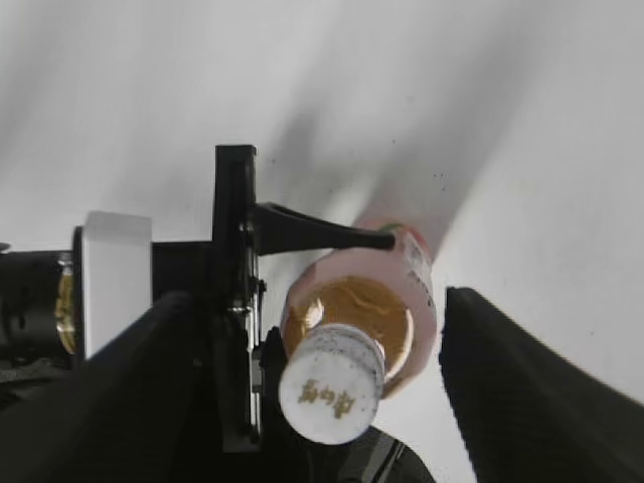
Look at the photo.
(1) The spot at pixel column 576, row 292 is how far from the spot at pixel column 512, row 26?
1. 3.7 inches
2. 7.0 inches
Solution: 2.
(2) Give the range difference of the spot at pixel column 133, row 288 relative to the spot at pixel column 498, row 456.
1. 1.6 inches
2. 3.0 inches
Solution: 2.
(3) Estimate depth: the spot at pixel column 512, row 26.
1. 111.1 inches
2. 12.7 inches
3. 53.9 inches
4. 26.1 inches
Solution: 2.
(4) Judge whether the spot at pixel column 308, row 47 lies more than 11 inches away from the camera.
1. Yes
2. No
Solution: 1.
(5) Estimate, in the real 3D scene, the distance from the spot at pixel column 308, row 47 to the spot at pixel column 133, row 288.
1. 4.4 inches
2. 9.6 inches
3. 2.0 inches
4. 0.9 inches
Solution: 2.
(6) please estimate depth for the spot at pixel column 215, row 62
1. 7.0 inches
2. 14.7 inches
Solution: 2.
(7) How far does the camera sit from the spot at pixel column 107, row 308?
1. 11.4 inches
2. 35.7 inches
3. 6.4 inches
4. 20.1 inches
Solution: 3.
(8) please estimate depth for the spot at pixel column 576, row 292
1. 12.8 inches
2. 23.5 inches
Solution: 1.
